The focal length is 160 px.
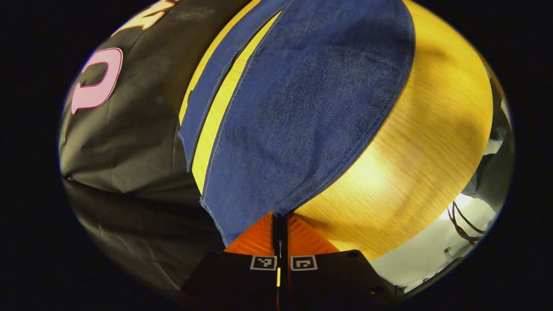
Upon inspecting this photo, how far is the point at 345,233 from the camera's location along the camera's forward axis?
10.0cm

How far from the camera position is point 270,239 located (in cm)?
9.2

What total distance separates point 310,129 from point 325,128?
1.4cm

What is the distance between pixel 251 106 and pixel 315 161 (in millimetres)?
114

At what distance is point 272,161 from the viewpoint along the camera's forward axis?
15.3 cm

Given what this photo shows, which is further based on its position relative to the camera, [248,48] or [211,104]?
[211,104]

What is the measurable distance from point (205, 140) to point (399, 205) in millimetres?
335

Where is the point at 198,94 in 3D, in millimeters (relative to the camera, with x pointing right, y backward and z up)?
(-219, -354, 188)

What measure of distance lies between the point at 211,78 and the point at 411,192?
40.9 centimetres

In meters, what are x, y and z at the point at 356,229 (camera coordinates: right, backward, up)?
(0.061, -0.094, -0.066)

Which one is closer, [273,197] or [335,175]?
[335,175]

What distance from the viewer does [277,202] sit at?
0.481ft

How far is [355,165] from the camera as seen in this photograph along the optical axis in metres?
0.098

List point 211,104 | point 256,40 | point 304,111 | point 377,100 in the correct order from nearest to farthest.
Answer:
point 377,100
point 304,111
point 256,40
point 211,104

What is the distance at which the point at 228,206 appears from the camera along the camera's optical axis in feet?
0.695

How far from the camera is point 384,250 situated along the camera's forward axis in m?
0.073

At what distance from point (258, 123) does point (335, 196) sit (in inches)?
4.69

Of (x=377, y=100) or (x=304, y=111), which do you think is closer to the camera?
(x=377, y=100)

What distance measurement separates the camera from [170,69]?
1.332ft

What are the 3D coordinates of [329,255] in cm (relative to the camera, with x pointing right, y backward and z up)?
(2.8, -6.3, -6.3)

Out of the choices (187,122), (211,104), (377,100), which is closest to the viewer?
(377,100)

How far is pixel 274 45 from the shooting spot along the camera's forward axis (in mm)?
154

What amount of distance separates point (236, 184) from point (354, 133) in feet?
0.533
